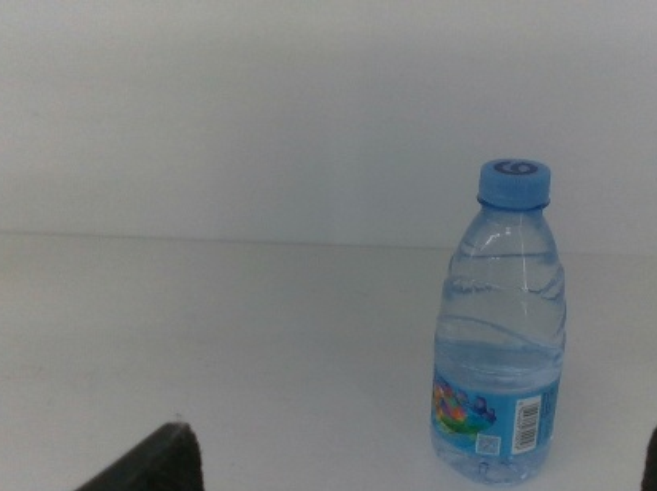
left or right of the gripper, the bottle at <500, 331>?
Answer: Right.
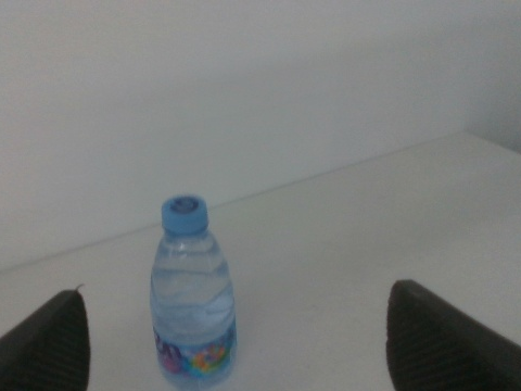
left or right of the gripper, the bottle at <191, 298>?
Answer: Left.
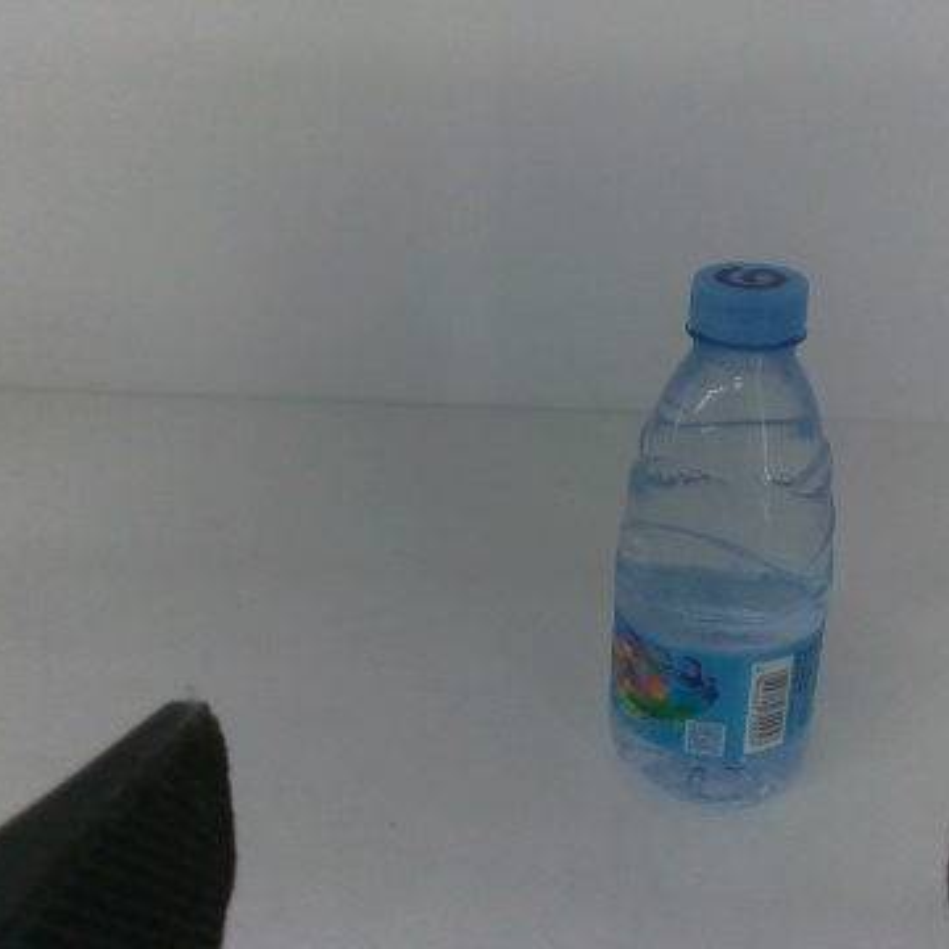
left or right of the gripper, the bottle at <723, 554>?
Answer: Right.
